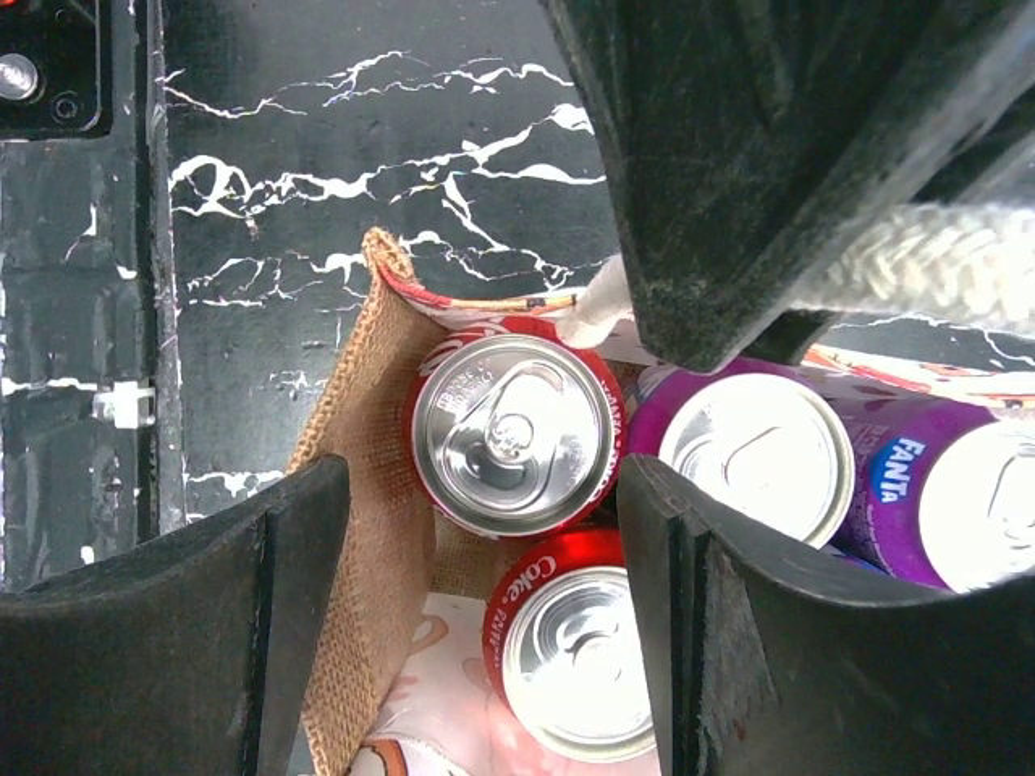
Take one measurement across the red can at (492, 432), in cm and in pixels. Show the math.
Actual size ≈ 5.7 cm
Opposite edges: (410, 452), (621, 403)
Size in pixels = √((621 - 410)² + (452 - 403)²) = 217 px
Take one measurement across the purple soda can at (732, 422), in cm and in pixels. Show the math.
Actual size ≈ 6.7 cm
Opposite edges: (640, 374), (852, 486)
Size in pixels = √((852 - 640)² + (486 - 374)²) = 240 px
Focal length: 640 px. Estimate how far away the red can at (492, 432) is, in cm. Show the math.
Distance from the camera = focal length · actual size / size in pixels = 640 · 5.7 / 217 = 16.8 cm
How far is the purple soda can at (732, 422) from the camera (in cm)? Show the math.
Distance from the camera = focal length · actual size / size in pixels = 640 · 6.7 / 240 = 17.9 cm
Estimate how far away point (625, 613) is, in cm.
17.0
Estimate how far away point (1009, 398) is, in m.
0.142
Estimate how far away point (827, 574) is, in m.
0.077
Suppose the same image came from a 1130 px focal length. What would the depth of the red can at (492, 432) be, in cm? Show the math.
Distance from the camera = focal length · actual size / size in pixels = 1130 · 5.7 / 217 = 29.7 cm
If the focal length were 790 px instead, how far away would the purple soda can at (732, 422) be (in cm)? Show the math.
Distance from the camera = focal length · actual size / size in pixels = 790 · 6.7 / 240 = 22.1 cm
